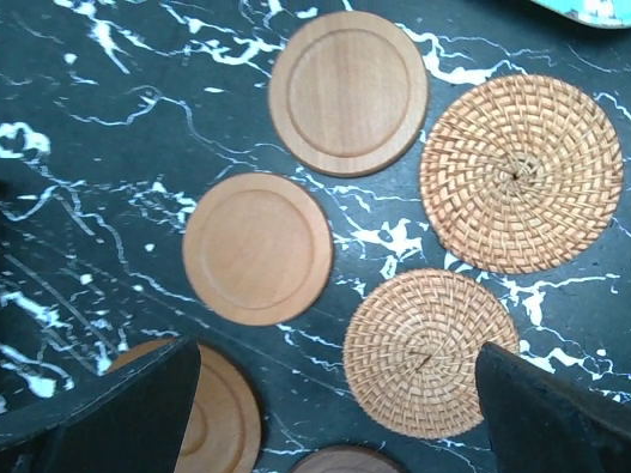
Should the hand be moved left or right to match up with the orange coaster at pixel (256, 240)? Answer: left
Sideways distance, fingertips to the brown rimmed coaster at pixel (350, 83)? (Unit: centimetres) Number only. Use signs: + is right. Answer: +0.6
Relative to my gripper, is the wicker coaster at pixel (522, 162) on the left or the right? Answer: right
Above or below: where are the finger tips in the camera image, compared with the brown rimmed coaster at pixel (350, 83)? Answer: below
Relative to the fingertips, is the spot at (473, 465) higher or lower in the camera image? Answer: lower
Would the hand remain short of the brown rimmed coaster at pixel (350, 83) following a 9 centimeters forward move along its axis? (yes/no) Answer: yes
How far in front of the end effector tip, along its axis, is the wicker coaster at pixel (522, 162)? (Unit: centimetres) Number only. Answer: 13.6
